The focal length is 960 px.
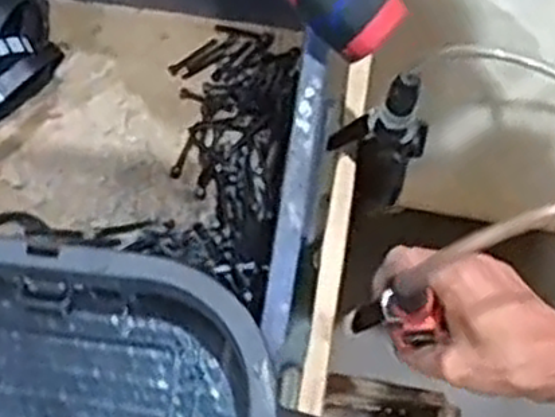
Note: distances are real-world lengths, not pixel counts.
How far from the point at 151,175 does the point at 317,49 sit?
223 mm

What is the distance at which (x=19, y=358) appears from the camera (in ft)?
1.610

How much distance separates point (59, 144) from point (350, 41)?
30.4 centimetres

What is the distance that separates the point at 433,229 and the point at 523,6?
0.521 m

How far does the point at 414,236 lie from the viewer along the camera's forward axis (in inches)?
52.65

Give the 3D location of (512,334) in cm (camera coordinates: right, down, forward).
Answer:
(14.2, 7.6, 58.4)

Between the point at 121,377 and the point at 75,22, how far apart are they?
1.522ft

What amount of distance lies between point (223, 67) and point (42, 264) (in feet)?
1.362

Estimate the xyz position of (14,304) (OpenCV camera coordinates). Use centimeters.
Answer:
(-13.8, 5.0, 49.8)

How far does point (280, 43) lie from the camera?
0.852m

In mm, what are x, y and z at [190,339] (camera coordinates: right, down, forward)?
(-45, 68, 495)

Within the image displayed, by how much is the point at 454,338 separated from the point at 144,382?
0.217 m

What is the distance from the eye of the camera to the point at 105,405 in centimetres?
48.6

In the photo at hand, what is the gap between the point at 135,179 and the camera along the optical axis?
0.838 m

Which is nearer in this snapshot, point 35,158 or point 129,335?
point 129,335

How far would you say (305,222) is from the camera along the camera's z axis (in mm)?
680

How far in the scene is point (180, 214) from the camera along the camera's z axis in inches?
32.66

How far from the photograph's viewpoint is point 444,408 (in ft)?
2.489

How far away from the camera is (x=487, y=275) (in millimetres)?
609
